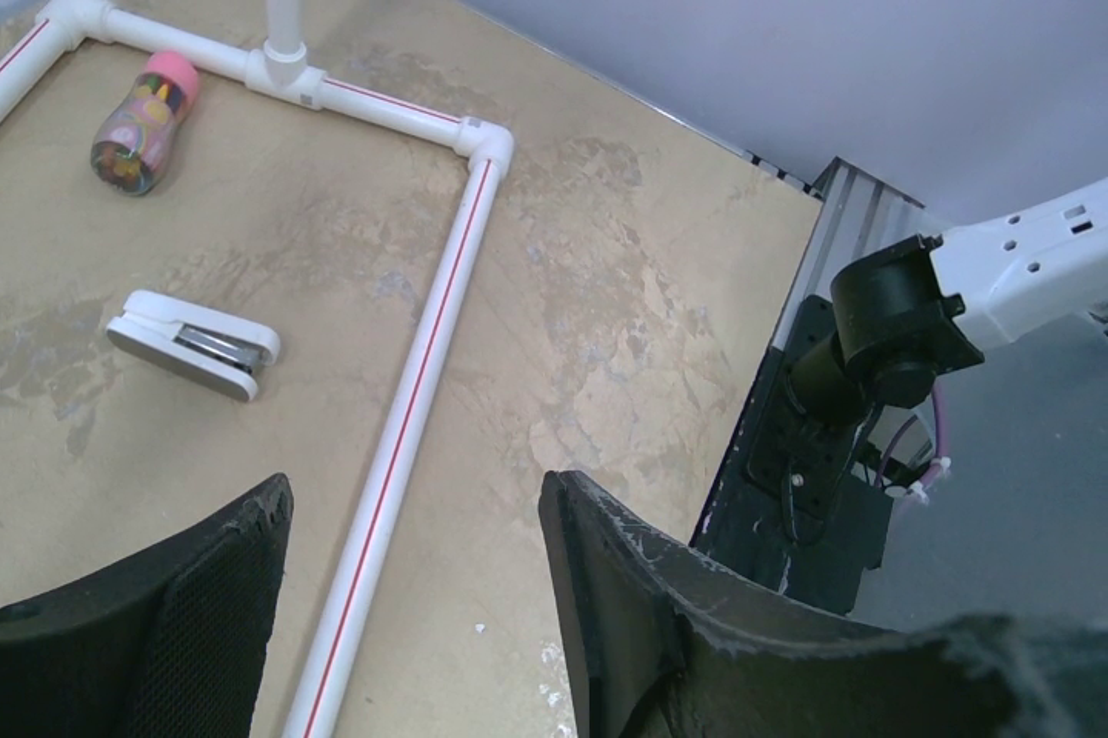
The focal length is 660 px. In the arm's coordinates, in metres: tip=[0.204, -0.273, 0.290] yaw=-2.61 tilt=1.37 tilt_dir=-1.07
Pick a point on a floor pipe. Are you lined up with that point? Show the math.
Floor pipe: pixel (403, 415)
Where the gripper would land if lowered vertically: (373, 658)
Offset right in the picture ≈ 0.008 m
Offset up in the picture ≈ 0.150 m
Picture right, in the arm's axes = (cos(yaw), sin(yaw)) = (cos(-2.61), sin(-2.61)) = (-0.862, -0.507)
Picture up, in the arm's axes = (-sin(yaw), cos(yaw)) = (0.507, -0.862)
Move = offset right × picture right + offset up × picture up = 0.008 × (-0.862, -0.507) + 0.150 × (0.507, -0.862) = (0.069, -0.133) m
Goal = tip + move = (0.204, -0.273) + (0.069, -0.133) = (0.273, -0.406) m
Length of the move = √(0.069² + (-0.133)²) = 0.150 m
Lined up (within 0.02 m)? 0.150 ≥ 0.02, so no
